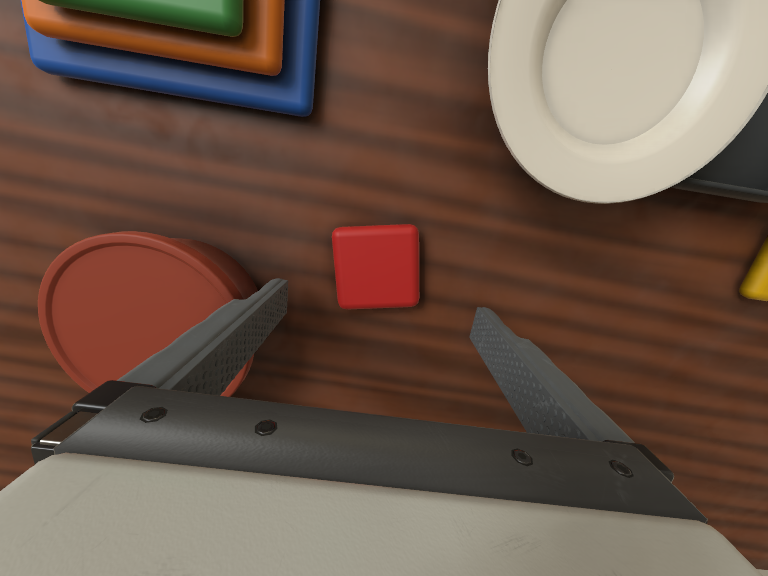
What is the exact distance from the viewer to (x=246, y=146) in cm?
19.5

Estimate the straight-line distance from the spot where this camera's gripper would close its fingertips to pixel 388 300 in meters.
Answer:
0.010

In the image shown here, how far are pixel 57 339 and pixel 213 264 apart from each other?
110mm

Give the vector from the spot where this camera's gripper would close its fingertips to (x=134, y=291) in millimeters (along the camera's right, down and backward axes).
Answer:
(-144, -13, 33)

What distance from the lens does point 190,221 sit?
210 mm

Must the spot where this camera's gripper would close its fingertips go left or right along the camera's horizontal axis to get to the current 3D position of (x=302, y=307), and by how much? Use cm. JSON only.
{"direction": "left", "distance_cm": 6.1}

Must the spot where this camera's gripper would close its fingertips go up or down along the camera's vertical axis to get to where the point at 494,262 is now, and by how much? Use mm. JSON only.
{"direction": "up", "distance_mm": 34}

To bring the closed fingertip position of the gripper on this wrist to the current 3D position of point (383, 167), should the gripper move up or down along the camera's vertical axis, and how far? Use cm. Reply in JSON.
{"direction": "up", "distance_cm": 9.5}

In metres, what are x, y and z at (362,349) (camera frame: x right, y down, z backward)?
(-0.017, 0.049, -0.241)

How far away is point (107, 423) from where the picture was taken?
0.061m

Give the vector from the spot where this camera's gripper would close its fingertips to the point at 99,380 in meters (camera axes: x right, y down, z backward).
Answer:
(-0.181, 0.044, 0.015)

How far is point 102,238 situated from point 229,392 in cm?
11.3

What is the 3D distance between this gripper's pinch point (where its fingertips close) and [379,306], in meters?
0.009

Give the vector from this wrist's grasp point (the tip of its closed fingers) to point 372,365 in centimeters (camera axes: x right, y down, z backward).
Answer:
(-0.8, 4.8, -3.8)

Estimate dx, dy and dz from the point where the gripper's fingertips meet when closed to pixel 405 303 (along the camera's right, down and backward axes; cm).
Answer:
(1.7, -0.4, -0.8)

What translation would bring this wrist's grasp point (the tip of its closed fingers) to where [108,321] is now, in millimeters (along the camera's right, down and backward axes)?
(-164, 5, 27)

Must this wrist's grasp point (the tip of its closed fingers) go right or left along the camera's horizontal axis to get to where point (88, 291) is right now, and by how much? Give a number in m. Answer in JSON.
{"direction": "left", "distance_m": 0.170}

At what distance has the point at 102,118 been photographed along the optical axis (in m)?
0.190

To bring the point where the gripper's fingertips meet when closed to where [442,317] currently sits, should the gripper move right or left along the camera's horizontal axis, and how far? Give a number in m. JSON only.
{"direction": "right", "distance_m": 0.047}

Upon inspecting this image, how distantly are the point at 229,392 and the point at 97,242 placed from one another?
0.369 ft
